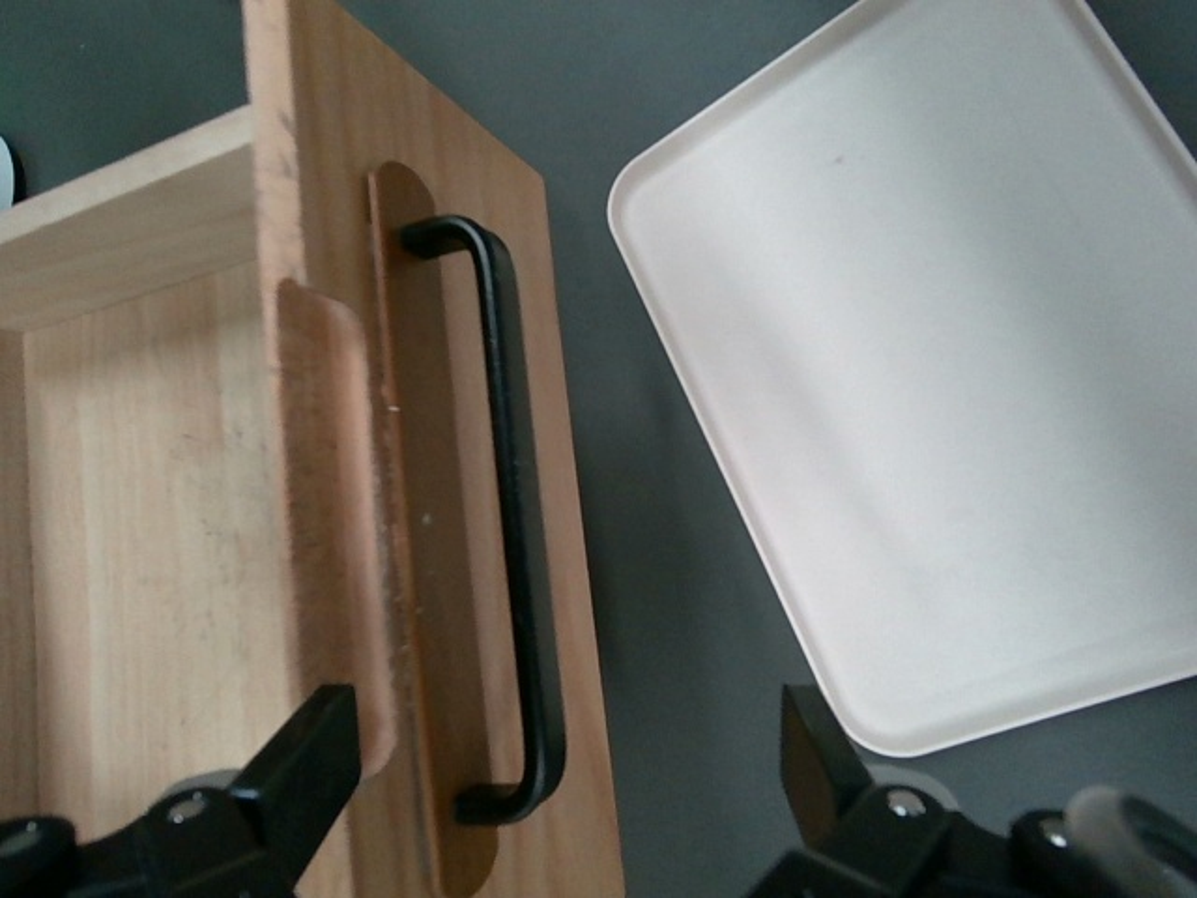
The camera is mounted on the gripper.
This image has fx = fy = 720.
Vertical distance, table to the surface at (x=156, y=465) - 0.21 meters
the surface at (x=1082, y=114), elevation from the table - 0.00 meters
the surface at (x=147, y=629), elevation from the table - 0.21 meters
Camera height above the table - 0.42 meters
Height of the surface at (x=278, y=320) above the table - 0.30 meters
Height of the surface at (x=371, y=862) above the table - 0.29 meters
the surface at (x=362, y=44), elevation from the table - 0.27 meters
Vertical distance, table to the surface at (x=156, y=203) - 0.26 meters
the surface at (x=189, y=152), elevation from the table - 0.27 meters
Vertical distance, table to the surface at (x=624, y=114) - 0.00 meters
